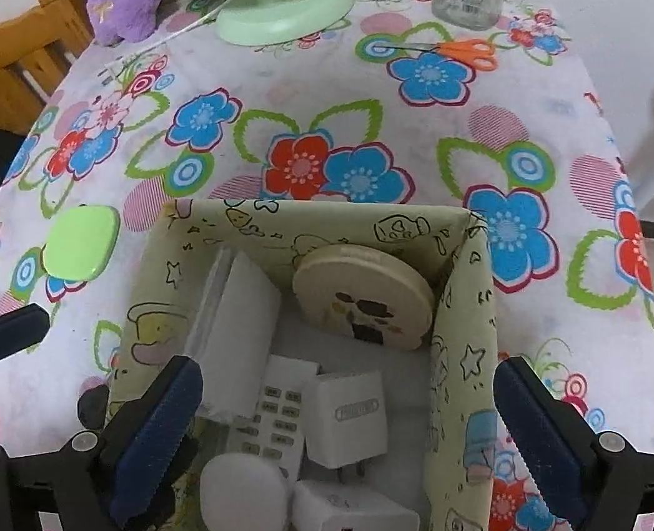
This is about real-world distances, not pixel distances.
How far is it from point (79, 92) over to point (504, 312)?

0.568 m

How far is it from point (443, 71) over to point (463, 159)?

0.113 m

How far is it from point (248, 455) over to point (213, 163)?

0.237 m

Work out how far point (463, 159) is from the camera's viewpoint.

0.280 m

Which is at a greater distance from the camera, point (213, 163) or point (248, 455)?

point (213, 163)

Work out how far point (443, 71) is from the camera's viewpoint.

0.324 m

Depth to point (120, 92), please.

0.394 m

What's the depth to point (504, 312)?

0.230 m

